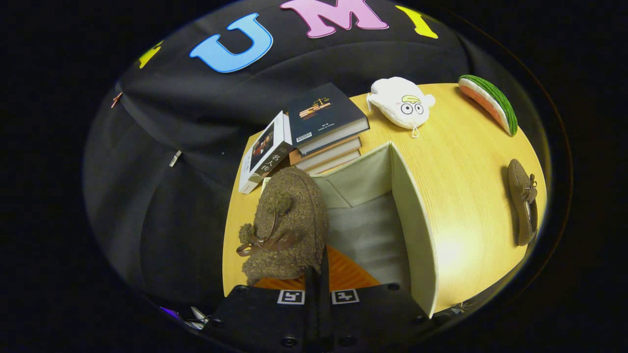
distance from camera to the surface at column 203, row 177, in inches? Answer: It's roughly 30 inches from the lens.
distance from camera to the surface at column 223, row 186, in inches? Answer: It's roughly 34 inches from the lens.
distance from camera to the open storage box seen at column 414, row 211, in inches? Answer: It's roughly 6 inches from the lens.
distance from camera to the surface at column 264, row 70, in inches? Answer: It's roughly 18 inches from the lens.
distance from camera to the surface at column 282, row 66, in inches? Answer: It's roughly 18 inches from the lens.
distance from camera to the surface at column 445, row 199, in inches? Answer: It's roughly 10 inches from the lens.
